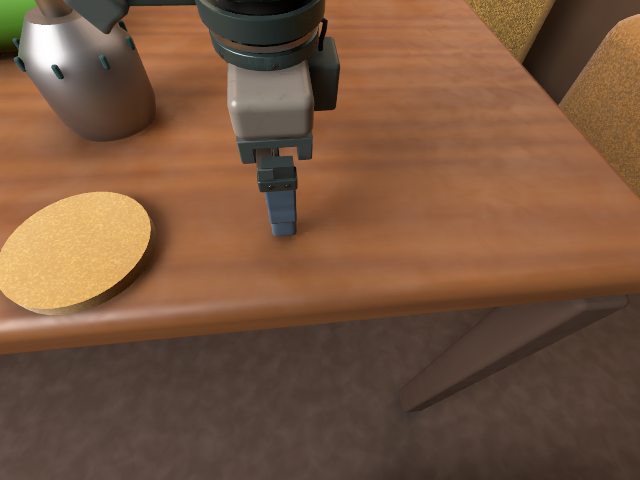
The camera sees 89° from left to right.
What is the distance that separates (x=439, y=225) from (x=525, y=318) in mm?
194

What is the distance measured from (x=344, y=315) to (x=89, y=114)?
310 millimetres

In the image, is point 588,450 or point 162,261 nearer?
point 162,261

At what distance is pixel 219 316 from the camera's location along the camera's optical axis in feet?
0.824

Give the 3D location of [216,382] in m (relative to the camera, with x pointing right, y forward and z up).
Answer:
(-0.296, 0.937, -0.407)

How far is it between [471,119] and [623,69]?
110.6 cm

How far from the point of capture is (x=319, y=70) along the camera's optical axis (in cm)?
20.5

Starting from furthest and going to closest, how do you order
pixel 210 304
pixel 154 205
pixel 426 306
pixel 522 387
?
pixel 522 387 → pixel 154 205 → pixel 426 306 → pixel 210 304

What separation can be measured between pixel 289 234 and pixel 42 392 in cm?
106.1

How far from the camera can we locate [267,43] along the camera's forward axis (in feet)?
0.548

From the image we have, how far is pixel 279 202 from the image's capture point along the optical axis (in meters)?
0.233

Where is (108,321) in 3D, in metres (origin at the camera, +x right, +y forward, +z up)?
(-0.157, 0.243, -0.060)

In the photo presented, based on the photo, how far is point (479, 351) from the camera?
0.494 metres

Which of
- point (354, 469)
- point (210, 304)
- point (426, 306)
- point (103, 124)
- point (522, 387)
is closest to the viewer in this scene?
point (210, 304)

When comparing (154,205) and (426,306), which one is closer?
(426,306)

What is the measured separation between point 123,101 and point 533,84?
1.650ft

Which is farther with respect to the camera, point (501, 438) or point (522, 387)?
point (522, 387)

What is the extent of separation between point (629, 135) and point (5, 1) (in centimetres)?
151.4

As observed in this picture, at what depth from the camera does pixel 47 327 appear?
240 millimetres

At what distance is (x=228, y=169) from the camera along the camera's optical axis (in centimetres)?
33.3

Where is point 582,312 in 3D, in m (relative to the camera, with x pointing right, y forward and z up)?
(0.258, 0.322, -0.071)

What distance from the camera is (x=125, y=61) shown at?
1.025 ft

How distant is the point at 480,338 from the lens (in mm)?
489
